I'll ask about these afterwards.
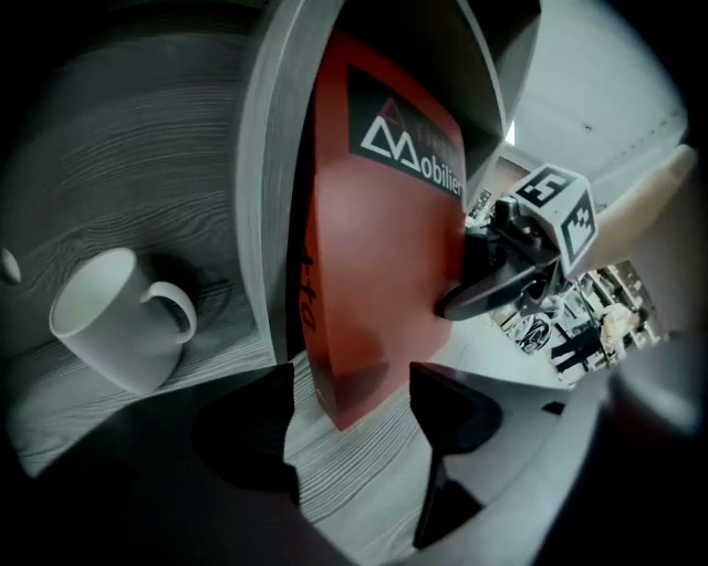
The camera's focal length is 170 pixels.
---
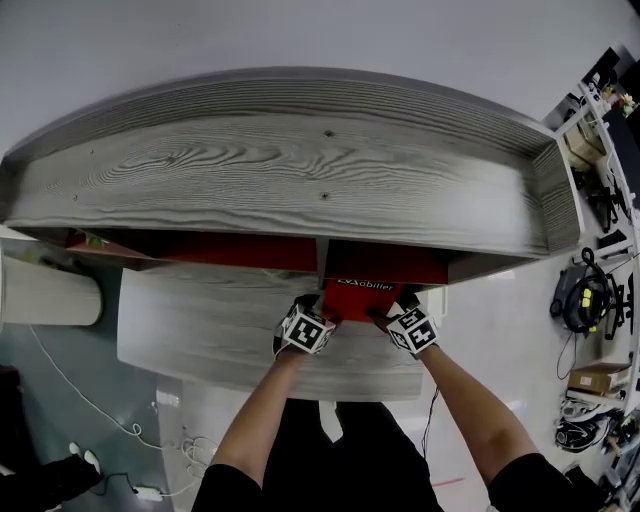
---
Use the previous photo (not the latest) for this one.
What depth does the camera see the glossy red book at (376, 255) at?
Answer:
~8.5 centimeters
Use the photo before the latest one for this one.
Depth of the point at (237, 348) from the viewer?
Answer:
~13.6 centimeters
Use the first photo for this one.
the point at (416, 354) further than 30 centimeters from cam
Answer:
no
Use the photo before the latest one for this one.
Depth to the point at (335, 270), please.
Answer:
~7.3 centimeters
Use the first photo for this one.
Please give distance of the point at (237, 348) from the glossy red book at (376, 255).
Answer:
~15.4 centimeters
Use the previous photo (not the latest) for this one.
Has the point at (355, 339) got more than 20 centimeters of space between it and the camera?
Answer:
no
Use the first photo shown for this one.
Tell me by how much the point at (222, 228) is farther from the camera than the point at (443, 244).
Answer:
~2.1 centimeters
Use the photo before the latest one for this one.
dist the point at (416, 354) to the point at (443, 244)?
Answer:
~10.1 centimeters
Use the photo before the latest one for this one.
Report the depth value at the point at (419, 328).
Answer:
~13.5 centimeters
